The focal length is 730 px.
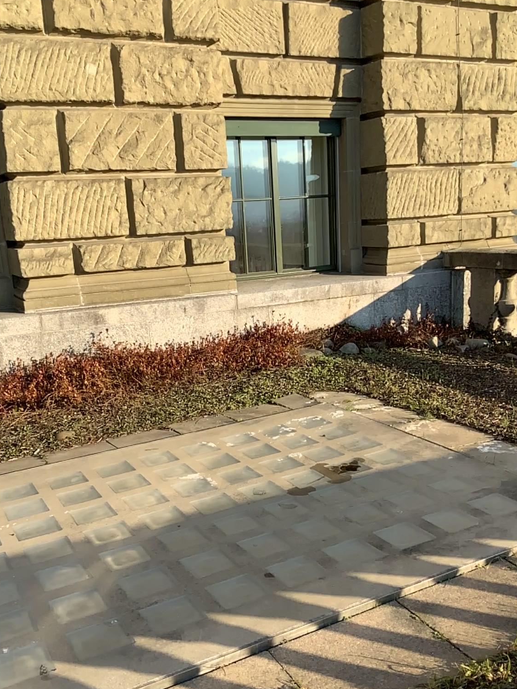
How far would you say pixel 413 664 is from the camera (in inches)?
82.2

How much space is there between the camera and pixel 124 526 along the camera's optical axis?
3074 millimetres

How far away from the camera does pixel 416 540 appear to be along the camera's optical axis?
279 cm

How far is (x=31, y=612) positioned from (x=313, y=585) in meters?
0.97

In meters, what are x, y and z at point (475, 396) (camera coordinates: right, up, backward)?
(1.37, -0.33, -4.58)

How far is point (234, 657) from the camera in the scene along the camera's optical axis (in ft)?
7.09

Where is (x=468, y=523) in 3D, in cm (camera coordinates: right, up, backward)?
(84, -72, -289)

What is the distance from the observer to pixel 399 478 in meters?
3.35

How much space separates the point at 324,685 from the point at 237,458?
1.81m

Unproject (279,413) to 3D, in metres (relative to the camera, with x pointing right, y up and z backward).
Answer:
(0.13, -0.43, -4.50)

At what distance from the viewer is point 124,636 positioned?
2276 millimetres

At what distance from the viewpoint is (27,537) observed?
10.0 ft

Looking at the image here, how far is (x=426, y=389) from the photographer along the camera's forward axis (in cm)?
478

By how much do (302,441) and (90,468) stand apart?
1148 millimetres

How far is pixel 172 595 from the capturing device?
8.21ft
